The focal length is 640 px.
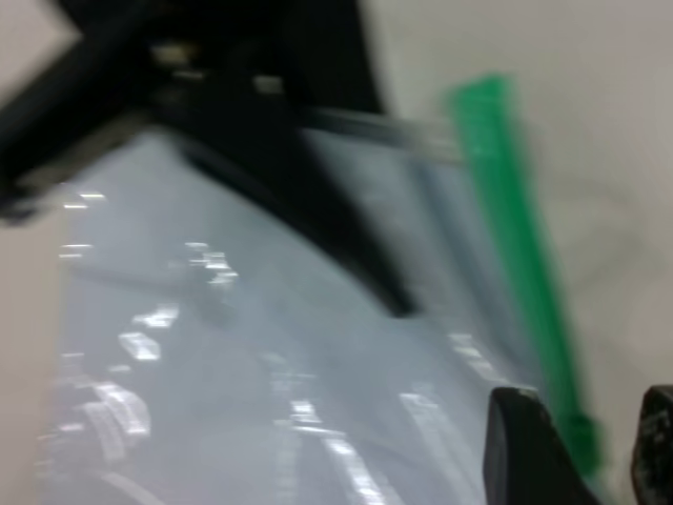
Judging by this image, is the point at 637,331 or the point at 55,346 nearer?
the point at 637,331

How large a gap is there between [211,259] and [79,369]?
0.082m

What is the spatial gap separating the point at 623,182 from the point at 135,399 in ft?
0.752

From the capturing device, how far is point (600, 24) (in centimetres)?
29.5

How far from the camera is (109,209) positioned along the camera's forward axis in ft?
1.117

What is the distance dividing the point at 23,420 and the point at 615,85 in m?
0.311

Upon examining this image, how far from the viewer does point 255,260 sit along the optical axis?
298 mm

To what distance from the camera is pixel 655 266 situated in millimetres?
246

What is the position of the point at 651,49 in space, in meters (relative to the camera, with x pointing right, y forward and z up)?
(0.140, 0.282, 0.091)

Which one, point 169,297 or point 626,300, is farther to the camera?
point 169,297

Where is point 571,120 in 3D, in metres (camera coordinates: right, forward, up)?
(0.104, 0.280, 0.060)

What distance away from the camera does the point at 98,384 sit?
299 mm

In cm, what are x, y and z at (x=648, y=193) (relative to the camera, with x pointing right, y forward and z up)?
(12.7, 25.8, 2.6)

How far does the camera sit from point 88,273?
1.075 feet

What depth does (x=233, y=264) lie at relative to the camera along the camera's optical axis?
0.301 m

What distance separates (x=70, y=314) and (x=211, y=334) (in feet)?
0.270

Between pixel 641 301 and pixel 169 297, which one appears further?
pixel 169 297

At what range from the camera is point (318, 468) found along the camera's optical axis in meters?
0.246

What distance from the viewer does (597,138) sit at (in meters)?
0.274

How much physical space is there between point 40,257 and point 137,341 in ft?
0.282

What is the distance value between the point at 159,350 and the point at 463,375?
142mm
